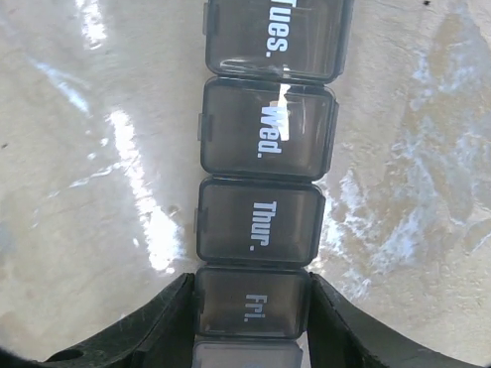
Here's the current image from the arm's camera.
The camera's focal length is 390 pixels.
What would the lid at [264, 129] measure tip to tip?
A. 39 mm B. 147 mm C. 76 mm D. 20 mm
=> A
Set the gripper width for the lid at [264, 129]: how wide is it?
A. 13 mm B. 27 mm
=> B
